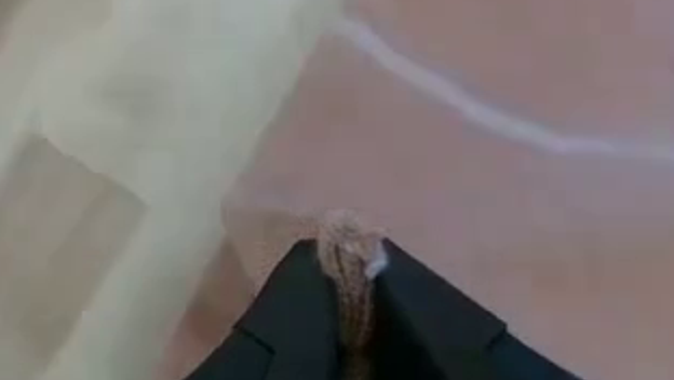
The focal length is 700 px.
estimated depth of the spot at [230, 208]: 207 millimeters
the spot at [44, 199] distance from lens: 197 millimeters
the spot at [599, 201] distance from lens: 226 millimeters
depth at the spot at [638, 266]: 226 millimeters
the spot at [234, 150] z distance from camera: 209 millimeters
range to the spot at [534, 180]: 223 millimeters
